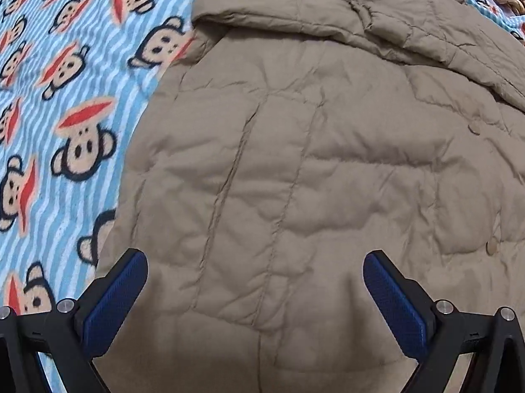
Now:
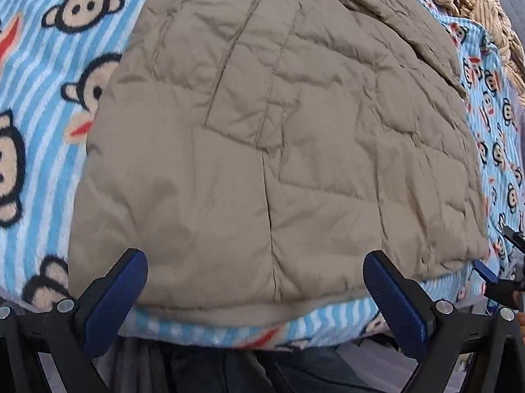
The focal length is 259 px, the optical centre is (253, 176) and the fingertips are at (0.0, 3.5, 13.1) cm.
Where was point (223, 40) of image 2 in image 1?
[210, 194]
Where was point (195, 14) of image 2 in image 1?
[169, 169]
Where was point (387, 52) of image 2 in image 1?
[455, 124]
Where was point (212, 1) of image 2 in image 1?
[191, 140]
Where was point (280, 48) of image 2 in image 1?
[290, 186]
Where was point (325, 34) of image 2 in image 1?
[354, 143]
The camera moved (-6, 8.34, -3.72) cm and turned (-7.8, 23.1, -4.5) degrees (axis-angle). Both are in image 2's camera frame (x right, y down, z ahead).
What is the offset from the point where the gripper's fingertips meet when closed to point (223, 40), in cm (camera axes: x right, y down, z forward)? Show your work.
In image 1: (210, 194)
Lens distortion: large, but it has little effect on this depth
With the camera's turn undone = (210, 194) rotated by (7.8, -23.1, 4.5) degrees = (88, 150)
Parallax in x = 88 - 223 = -135 px
Pixels from centre = 88 - 253 = -165 px
Depth = (focal length × move right - pixels from centre × move ahead) / parallax = (259 × (-6) - (-165) × (-3.72)) / (-135) = (-1554 - 613.8) / (-135) = -2167.8 / (-135) = 16.1 cm
Right of the camera ≈ -2.1 cm
Down from the camera ≈ -9.5 cm
From the fingertips = (right, down, depth) - fingertips = (-2.1, -9.5, 16.1) - (0.0, 3.5, 13.1) = (-2.1, -13.0, 3.0) cm
Would closing now pinch that exact spot? no
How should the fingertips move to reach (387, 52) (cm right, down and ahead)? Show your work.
In image 1: (455, 124)
Lens distortion: too large to triangulate
Depth ≈ 24.6 cm
Right of the camera ≈ 15.6 cm
Down from the camera ≈ -14.4 cm
From the fingertips = (right, down, depth) - fingertips = (15.6, -14.4, 24.6) - (0.0, 3.5, 13.1) = (15.6, -17.9, 11.5) cm
Would closing now pinch that exact spot? no
